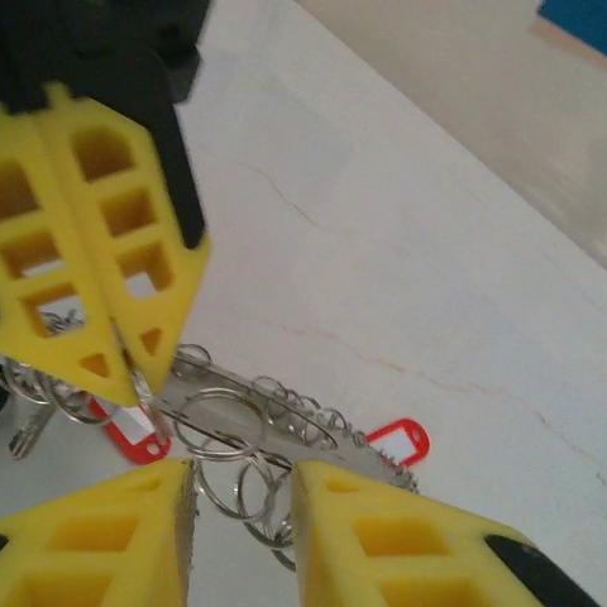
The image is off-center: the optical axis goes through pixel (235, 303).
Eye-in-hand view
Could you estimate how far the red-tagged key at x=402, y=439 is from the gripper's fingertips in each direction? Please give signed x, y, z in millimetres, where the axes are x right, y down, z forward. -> (86, 37, 164)
